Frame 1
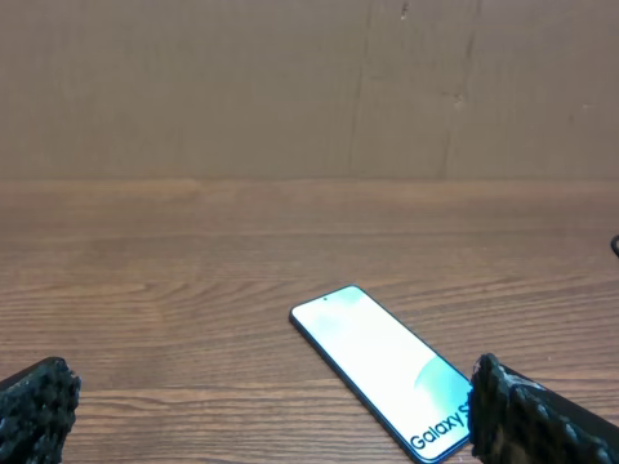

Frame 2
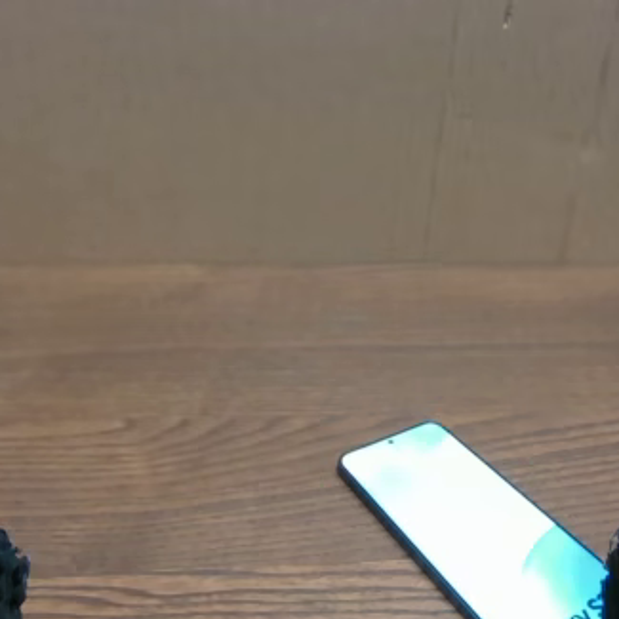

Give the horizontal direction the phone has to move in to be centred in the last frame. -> left
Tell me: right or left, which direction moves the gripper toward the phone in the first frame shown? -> right
